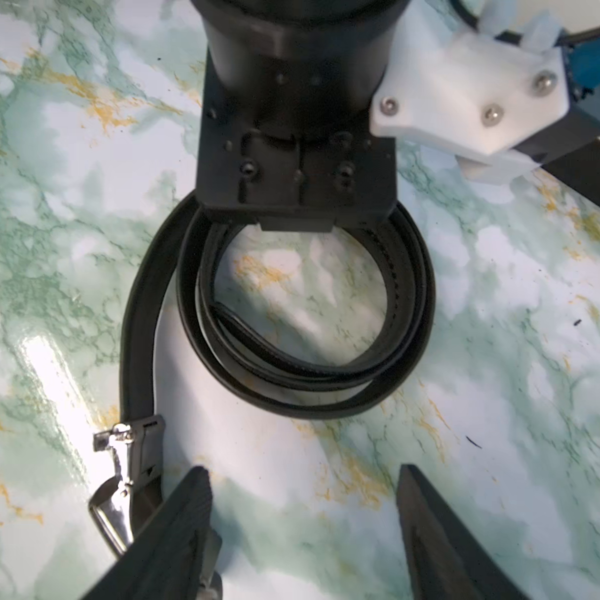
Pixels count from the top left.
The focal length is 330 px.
Operator: What left-right shift would put the TCP in line with the buckle near (119, 487)? Answer in cm. No need to be exact. Digits only. Count right as positive.
Robot: -8
Operator: Are you pointing at the coiled belt near (294, 387) closely enough that the miss is under 4 cm? Return a boolean.
Robot: True
Operator: How much approach distance remains between the fingertips and the buckle near (119, 487)? Answer in cm. No need to be exact. Digits only.
Robot: 3
